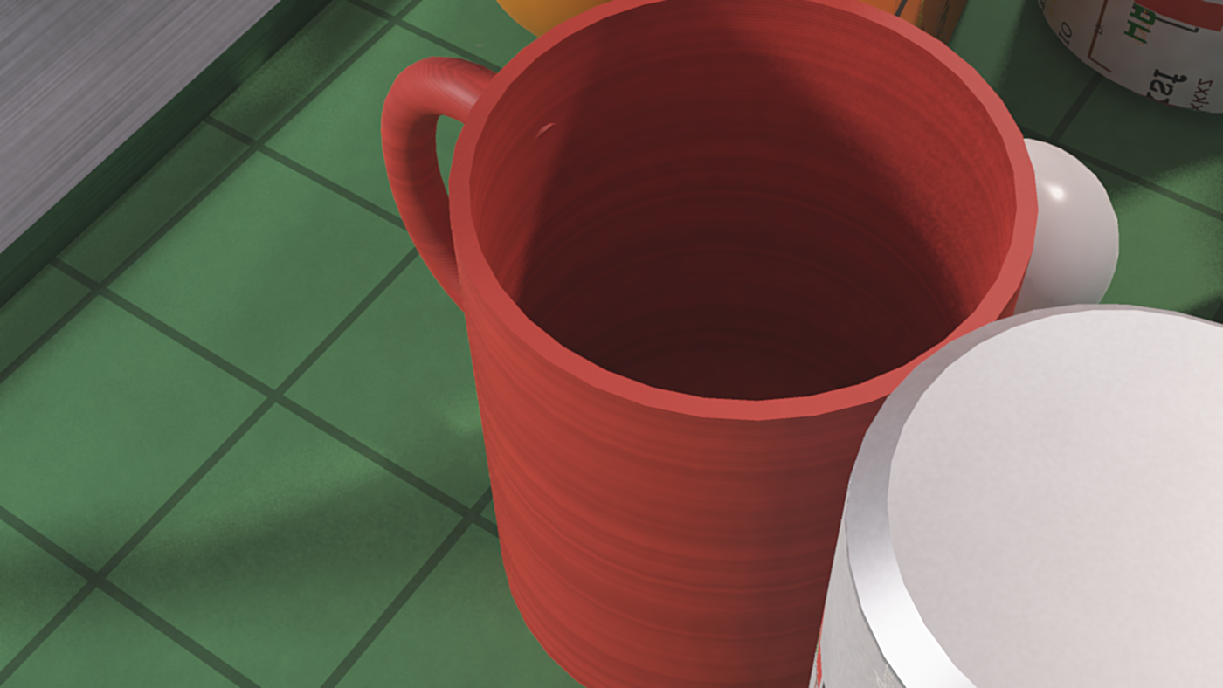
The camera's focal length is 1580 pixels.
### What distance separates the mug @ (703, 277) from the camera in cm? Answer in a sentence.
The image puts the mug @ (703, 277) at a depth of 30.9 cm.

### Hey, which is nearer the camera, point (1137, 364) or point (810, 491)? Answer in a sentence.
Looking at point (1137, 364) and point (810, 491), the camera sits closer to point (1137, 364).

### Checking: how far is point (971, 449) from my camera right now in cm? Answer in a sentence.
The range from the camera to point (971, 449) is 17.5 cm.

### depth from camera for point (323, 150)
(Unit: cm) Answer in a sentence.
Seen from the camera, point (323, 150) lies at a depth of 37.1 cm.

### I'm wondering how far point (323, 150) is from the mug @ (703, 277). (Unit: cm) Answer in a sentence.
From the mug @ (703, 277) to point (323, 150) it is 11.1 cm.

